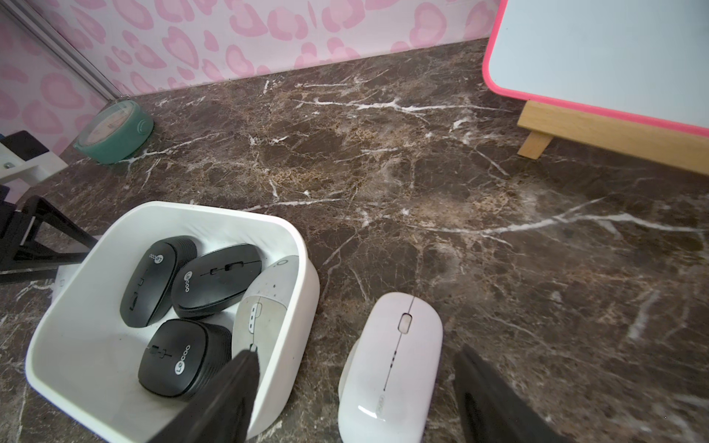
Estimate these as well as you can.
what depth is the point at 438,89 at I'd estimate 34.0 cm.
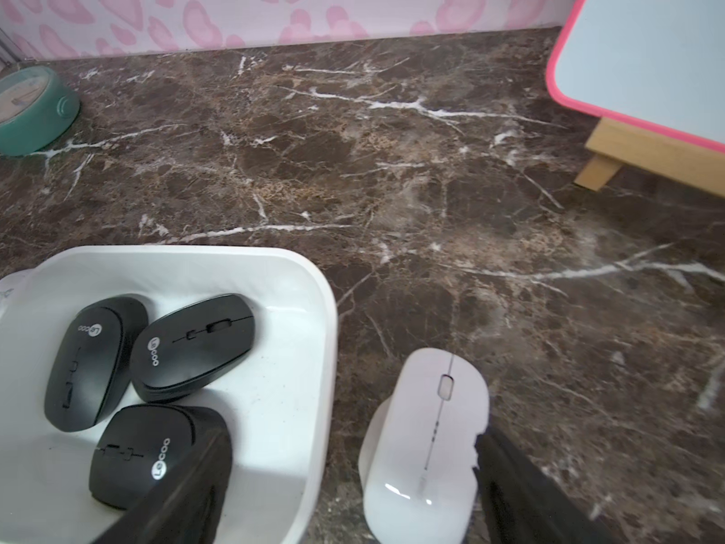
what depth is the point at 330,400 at I'd estimate 16.1 cm.
